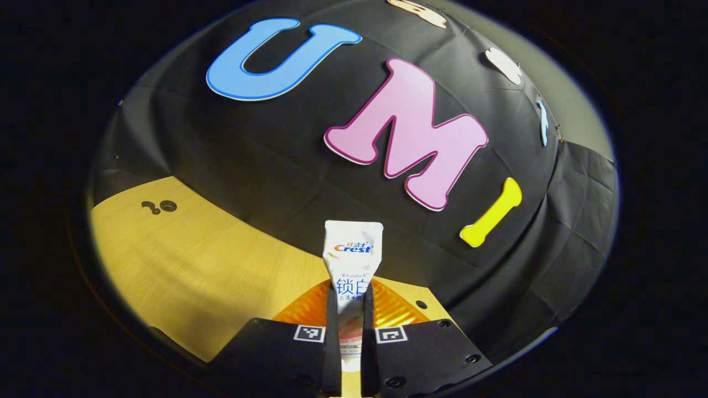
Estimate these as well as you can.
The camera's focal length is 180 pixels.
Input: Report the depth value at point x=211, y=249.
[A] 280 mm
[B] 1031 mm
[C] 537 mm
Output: A
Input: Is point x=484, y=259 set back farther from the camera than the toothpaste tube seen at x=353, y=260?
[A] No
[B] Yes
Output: B
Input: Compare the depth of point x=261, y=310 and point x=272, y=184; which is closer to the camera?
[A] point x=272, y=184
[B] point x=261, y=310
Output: B
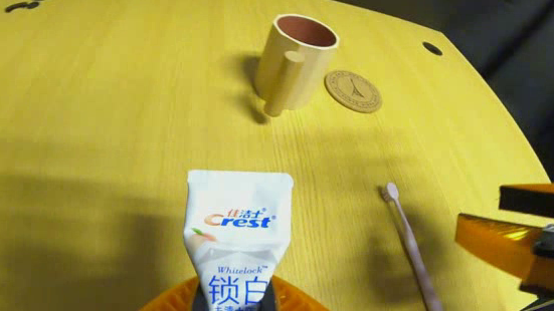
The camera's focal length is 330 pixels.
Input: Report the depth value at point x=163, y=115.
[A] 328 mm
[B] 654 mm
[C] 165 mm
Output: A
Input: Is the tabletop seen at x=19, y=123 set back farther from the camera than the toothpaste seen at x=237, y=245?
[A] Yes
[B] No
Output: A
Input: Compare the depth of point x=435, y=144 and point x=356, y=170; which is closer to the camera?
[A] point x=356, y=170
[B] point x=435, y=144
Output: A
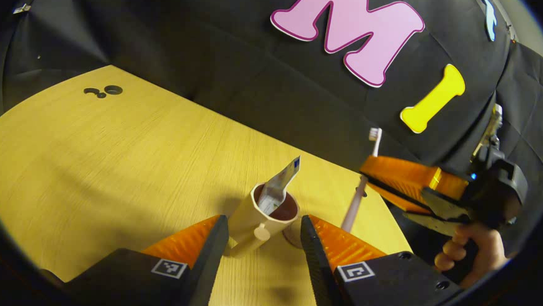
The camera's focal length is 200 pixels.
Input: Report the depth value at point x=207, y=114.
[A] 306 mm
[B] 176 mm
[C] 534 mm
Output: C
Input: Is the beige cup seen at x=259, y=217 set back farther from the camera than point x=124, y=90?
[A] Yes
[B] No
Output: B
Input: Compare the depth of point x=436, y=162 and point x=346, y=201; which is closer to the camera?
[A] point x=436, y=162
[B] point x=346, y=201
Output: B
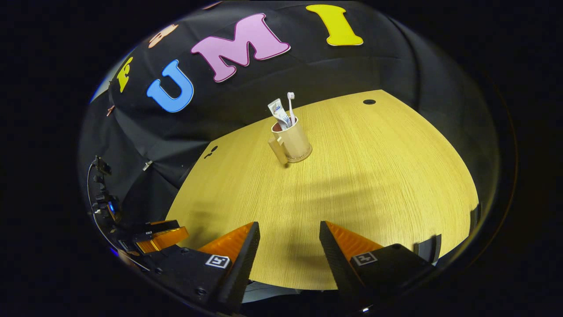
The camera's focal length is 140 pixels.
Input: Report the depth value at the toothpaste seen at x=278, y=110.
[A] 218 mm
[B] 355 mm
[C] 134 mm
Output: B
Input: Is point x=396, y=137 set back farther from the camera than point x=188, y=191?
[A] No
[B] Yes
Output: A
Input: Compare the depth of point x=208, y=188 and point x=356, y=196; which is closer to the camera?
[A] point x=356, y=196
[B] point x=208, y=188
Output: A
